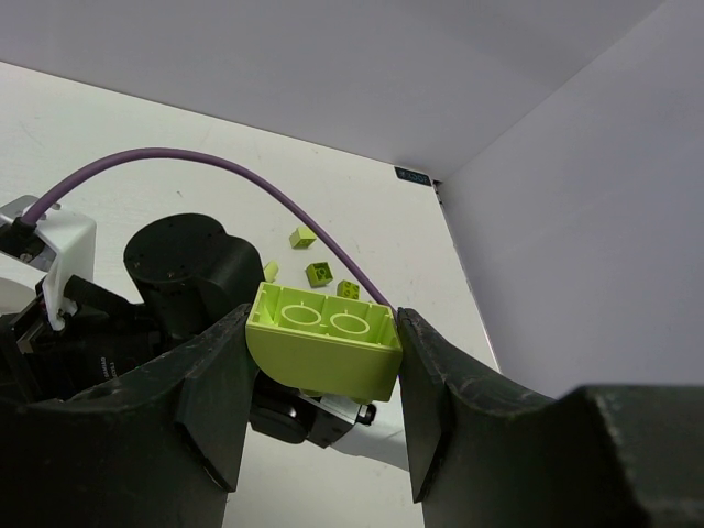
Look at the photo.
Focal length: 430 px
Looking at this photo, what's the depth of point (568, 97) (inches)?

about 32.9 inches

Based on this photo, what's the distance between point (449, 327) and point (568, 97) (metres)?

about 0.506 metres

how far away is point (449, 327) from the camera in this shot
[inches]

about 32.7 inches

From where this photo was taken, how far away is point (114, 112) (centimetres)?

about 63.3 centimetres

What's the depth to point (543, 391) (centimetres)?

about 83.3 centimetres

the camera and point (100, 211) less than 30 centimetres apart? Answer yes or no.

no

